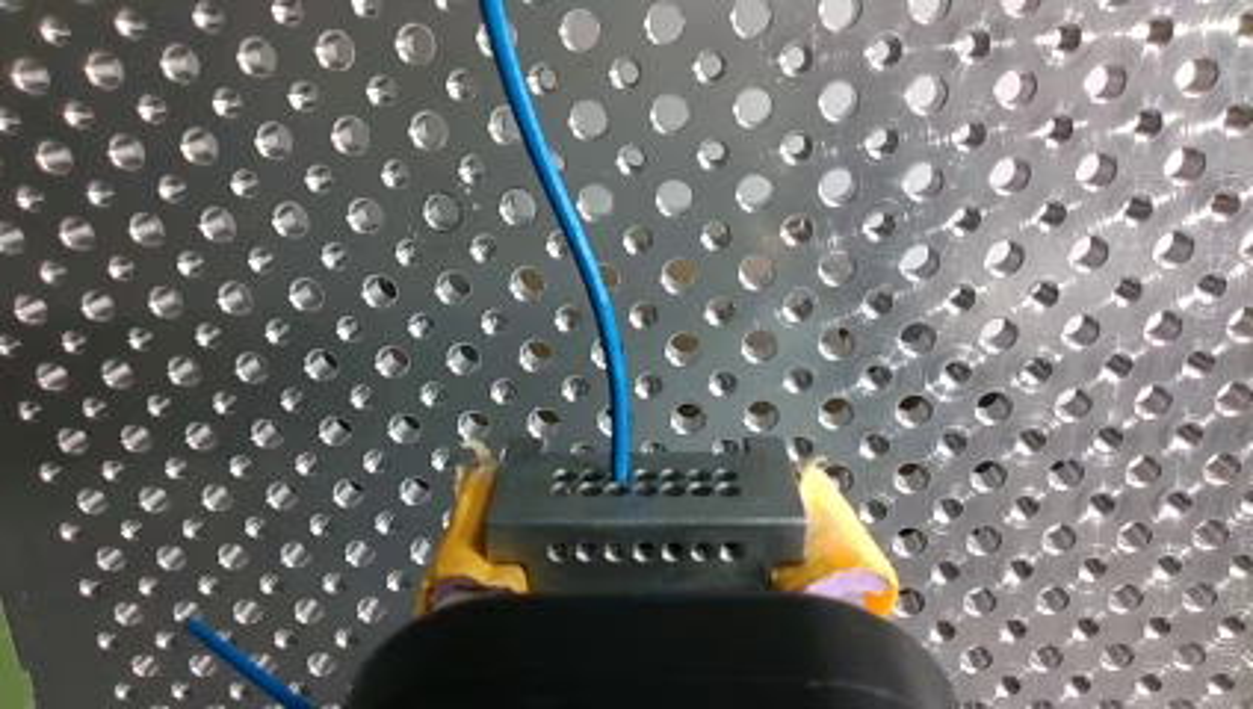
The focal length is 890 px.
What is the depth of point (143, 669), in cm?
29.3
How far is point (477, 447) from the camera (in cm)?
25.2
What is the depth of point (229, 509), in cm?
26.6
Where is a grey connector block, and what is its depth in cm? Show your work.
Pixel: (684, 530)
Edges: (488, 518), (801, 514)
Span in the image = sqrt((801 - 488)^2 + (518 - 514)^2) = 313 px
Actual span: about 4.1 cm
Depth = focal length * actual span / span in the image = 890 * 4.1 / 313 = 11.7 cm
